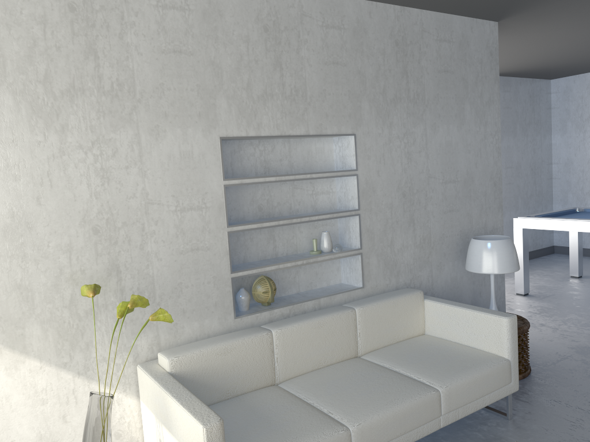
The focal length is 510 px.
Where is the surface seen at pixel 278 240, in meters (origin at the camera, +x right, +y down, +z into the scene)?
(-0.11, 0.12, 3.17)

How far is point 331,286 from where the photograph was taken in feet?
11.1

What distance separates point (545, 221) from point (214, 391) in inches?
155

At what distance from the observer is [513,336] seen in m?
2.82

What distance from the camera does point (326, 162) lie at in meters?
3.35

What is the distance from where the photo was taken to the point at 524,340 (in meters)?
3.38

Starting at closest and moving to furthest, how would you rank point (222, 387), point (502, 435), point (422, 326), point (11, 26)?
point (11, 26) → point (222, 387) → point (502, 435) → point (422, 326)

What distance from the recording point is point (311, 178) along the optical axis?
9.92ft

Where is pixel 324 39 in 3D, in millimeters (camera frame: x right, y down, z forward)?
(176, -1078, 3039)

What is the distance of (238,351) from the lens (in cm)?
254

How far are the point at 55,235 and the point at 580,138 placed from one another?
698 cm

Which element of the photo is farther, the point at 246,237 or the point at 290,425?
the point at 246,237

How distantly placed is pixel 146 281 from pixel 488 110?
2.87 m

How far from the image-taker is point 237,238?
3.01 meters

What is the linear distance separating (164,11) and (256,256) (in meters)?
1.43

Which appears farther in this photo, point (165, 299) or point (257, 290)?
point (257, 290)

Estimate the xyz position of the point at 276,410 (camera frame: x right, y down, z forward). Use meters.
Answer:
(-0.09, 0.87, 2.34)

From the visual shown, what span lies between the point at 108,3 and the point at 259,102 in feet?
2.89

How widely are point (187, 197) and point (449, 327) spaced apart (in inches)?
69.5

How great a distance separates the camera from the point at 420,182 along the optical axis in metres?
3.55

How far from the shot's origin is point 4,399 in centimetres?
219

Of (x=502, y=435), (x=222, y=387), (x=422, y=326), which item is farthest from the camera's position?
(x=422, y=326)

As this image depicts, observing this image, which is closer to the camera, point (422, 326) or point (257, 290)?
point (257, 290)
